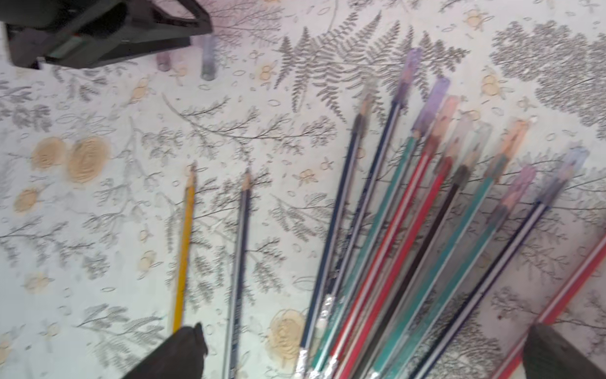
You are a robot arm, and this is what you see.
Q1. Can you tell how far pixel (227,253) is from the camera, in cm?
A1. ~25 cm

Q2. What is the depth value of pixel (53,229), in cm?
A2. ~30 cm

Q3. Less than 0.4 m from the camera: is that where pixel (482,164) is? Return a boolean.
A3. True

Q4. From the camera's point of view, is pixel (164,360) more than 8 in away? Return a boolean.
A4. False

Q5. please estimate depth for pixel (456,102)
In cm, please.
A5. ~23 cm

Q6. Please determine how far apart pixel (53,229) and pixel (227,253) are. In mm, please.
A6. ~150 mm

